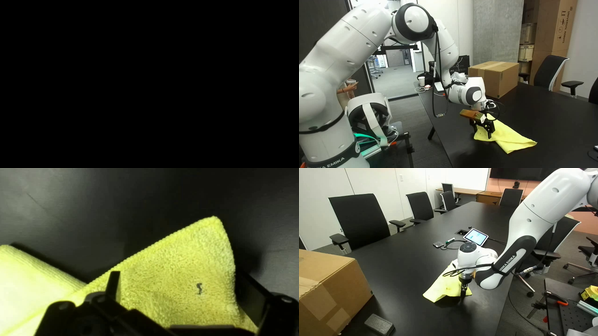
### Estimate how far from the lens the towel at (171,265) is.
158 millimetres.

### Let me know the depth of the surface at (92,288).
167 millimetres.

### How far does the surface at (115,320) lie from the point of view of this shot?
92 millimetres.

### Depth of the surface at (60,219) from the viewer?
173 millimetres.

